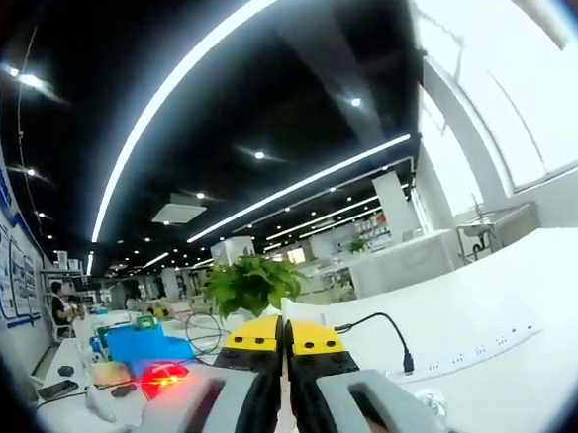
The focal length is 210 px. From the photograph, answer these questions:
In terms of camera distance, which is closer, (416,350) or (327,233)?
(416,350)

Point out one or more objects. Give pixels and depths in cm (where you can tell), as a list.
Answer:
- potted plant [248, 285]: 65.6 cm
- white power strip [471, 354]
- blue box [133, 341]

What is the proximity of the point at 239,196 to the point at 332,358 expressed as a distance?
4349 mm

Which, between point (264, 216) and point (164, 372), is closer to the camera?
point (164, 372)

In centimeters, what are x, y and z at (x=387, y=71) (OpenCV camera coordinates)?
(131.9, -197.5, 211.1)

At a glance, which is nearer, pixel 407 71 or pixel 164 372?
pixel 164 372

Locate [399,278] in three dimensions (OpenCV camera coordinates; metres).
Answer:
(0.502, 0.283, 0.835)

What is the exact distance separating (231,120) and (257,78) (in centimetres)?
69.4

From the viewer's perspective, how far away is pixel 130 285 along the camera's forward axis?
453.1cm

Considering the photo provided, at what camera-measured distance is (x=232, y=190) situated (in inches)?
157.03

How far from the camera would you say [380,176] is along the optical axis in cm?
480.3

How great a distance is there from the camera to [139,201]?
3.265m

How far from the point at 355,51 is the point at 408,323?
2669 millimetres

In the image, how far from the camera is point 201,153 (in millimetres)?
2851

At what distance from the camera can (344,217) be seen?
472.4 cm

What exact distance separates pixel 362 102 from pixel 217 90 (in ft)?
6.656

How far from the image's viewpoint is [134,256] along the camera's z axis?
4926 millimetres

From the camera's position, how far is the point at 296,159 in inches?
143.31
